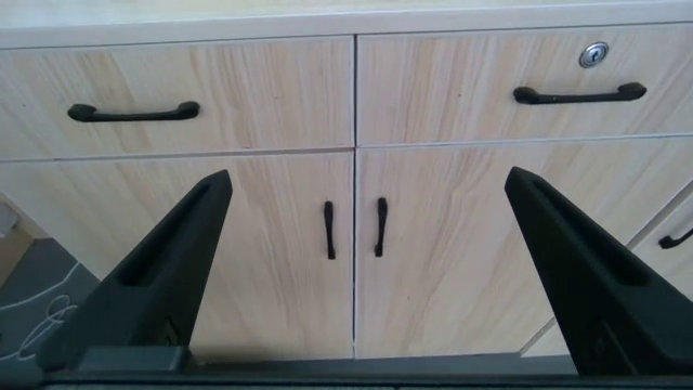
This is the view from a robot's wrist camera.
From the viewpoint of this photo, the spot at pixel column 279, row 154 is 439 millimetres away.
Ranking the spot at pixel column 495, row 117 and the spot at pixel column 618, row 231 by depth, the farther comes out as the spot at pixel column 618, row 231.
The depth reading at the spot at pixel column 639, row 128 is 456 millimetres.
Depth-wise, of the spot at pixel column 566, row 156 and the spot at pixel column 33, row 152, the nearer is the spot at pixel column 33, row 152.
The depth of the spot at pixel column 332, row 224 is 568 millimetres.
